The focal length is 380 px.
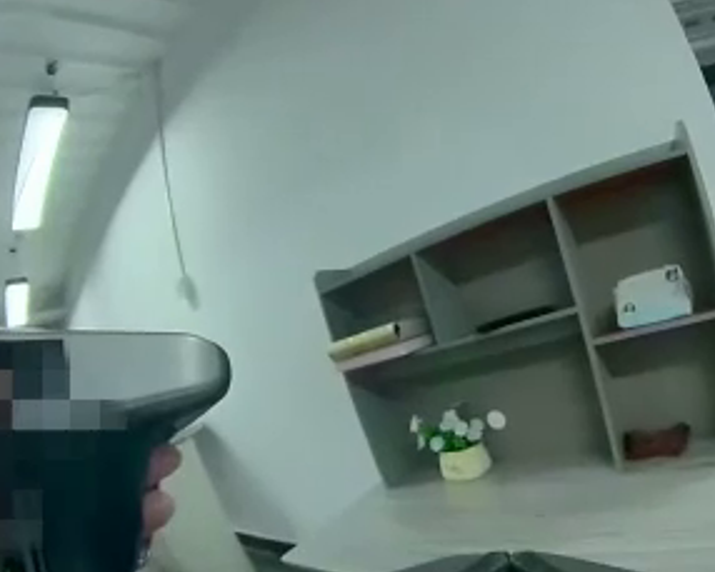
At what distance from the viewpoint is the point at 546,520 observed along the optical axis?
491 millimetres

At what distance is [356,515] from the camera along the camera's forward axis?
835 mm

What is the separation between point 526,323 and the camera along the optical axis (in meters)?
0.637

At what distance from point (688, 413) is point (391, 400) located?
753 millimetres

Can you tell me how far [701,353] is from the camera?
1.635 ft

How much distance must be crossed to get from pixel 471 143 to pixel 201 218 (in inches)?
47.52

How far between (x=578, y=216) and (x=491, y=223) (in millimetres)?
182

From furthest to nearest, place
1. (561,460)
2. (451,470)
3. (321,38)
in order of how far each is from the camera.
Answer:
(321,38), (451,470), (561,460)

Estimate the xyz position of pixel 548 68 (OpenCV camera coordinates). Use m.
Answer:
(0.355, -0.480, 0.696)

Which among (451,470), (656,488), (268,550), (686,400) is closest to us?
(656,488)

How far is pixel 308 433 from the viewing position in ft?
4.239

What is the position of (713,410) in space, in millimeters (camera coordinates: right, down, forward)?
(667, 224, 472)

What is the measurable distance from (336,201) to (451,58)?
0.471m

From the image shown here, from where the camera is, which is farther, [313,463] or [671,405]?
[313,463]

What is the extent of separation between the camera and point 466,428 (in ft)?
2.529

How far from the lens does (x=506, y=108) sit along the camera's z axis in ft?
2.502

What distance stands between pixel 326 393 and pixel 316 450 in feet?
0.807

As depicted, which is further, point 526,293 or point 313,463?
point 313,463

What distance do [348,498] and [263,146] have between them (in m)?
1.198

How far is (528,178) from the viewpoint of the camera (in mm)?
732

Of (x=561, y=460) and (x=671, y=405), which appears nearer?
(x=671, y=405)

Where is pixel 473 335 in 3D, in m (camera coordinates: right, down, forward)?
(0.220, 0.095, 0.709)

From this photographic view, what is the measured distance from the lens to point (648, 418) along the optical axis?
0.568 meters
